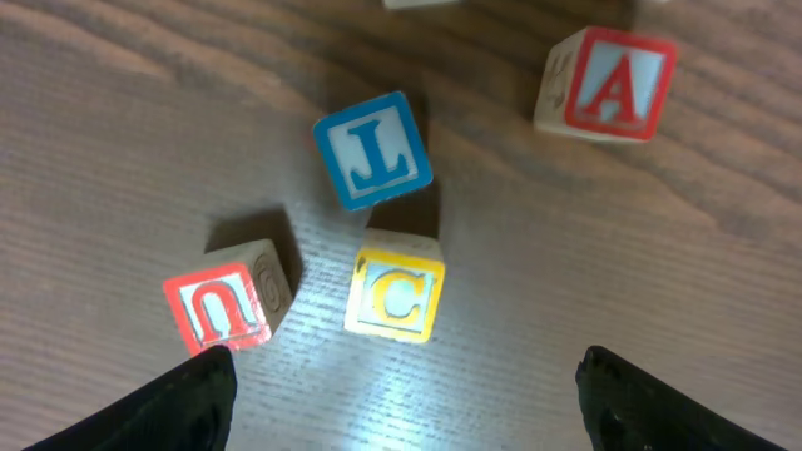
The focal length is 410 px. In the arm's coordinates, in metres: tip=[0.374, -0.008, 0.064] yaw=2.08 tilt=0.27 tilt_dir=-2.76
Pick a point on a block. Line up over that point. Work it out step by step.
Block: pixel (609, 85)
Going straight down, the gripper lands at: (396, 301)
Gap right in the image ≈ 0.065 m
Gap up in the image ≈ 0.070 m
Image right, in the arm's axes = (cos(yaw), sin(yaw)) = (cos(2.08), sin(2.08)) = (-0.487, 0.873)
Image up, in the arm's axes = (-sin(yaw), cos(yaw)) = (-0.873, -0.487)
Move = gap right · image right + gap up · image up = 0.065 · (-0.487, 0.873) + 0.070 · (-0.873, -0.487) = (-0.093, 0.023) m
Goal = tip + move = (0.374, -0.008) + (-0.093, 0.023) = (0.281, 0.015) m
Distance to move = √((-0.093)² + 0.023²) = 0.096 m
Lined up before moving (within 0.02 m)? 0.096 ≥ 0.02, so no
